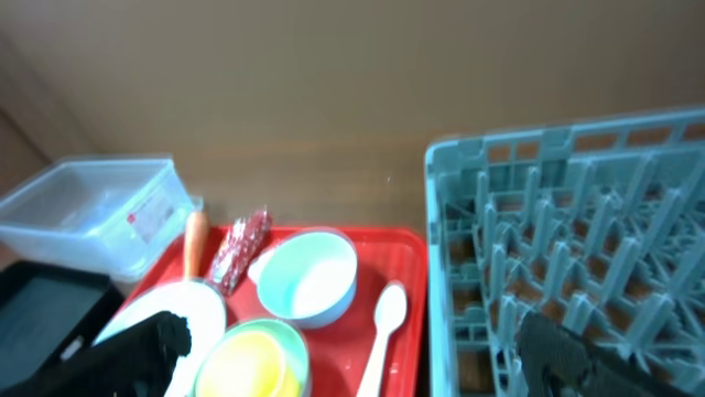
1. Please tell me the depth of the spot at (127, 226) as seen from the camera. Report lengths in cm.
51.4 centimeters.
2. As seen in the photo, which lies farther from the camera: the spot at (331, 299) or the spot at (481, 118)?
The spot at (481, 118).
3. In this picture, how far from the camera is the spot at (57, 96) in cm?
84.5 centimeters.
4. Which has more distance from the camera: the spot at (560, 132) or the spot at (247, 146)?
The spot at (247, 146).
5. how far is it the spot at (560, 132) to the spot at (465, 350)
Report lengths in cm.
26.2 centimeters.
6. Find the real distance, not the image one, between the spot at (247, 146) and the spot at (331, 299). Report lengths in cm.
46.7 centimeters.
7. Work out how far the spot at (465, 350) is from the camera's viewpoint. Report lengths in cm.
34.1 centimeters.
